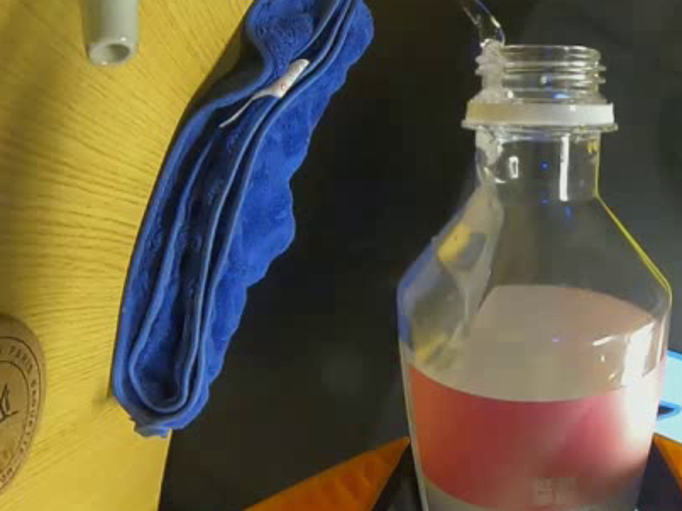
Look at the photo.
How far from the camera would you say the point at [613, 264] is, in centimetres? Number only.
9.2
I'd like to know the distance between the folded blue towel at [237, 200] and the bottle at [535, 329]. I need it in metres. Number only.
0.119
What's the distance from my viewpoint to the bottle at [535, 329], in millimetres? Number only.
90
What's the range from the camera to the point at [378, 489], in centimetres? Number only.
11.9
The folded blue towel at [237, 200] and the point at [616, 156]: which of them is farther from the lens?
point at [616, 156]
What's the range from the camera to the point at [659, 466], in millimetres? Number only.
106
